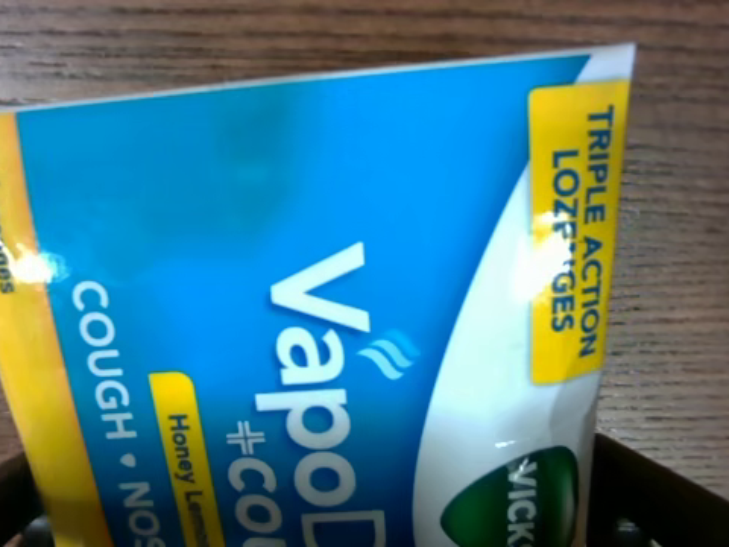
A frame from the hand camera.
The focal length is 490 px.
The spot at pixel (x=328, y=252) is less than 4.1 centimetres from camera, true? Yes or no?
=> no
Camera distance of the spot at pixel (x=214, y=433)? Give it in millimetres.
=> 61 millimetres
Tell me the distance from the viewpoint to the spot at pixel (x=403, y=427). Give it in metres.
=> 0.061 metres
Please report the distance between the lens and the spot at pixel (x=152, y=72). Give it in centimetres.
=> 7.7 centimetres
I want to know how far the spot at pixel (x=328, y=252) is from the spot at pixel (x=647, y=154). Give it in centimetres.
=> 6.2 centimetres
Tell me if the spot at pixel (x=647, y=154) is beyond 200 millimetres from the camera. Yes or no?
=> no
